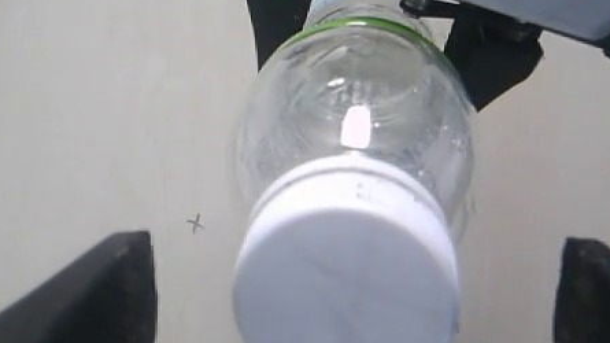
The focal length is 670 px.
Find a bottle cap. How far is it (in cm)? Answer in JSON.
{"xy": [348, 280], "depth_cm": 12.2}
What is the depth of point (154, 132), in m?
0.359
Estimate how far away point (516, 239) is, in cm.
35.9
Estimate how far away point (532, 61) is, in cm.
24.9
